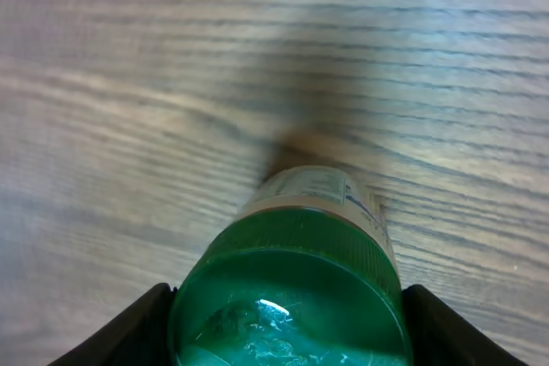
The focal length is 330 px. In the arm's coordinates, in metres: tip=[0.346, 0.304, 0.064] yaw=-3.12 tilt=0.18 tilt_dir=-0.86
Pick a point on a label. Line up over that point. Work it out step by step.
Label: pixel (312, 188)
Spot straight below the gripper: (298, 302)
Error right in the image ≈ 0.001 m
Error up in the image ≈ 0.025 m
Image right, in the arm's axes = (cos(yaw), sin(yaw)) = (cos(-3.12), sin(-3.12)) = (-1.000, -0.022)
Image up, in the arm's axes = (-sin(yaw), cos(yaw)) = (0.022, -1.000)
Move = error right · image right + error up · image up = 0.001 · (-1.000, -0.022) + 0.025 · (0.022, -1.000) = (0.000, -0.025) m
Goal = tip + move = (0.346, 0.304) + (0.000, -0.025) = (0.346, 0.279) m
Distance to move = √(0.000² + (-0.025)²) = 0.025 m
Lined up before the move (within 0.02 m)? 0.025 ≥ 0.02, so no
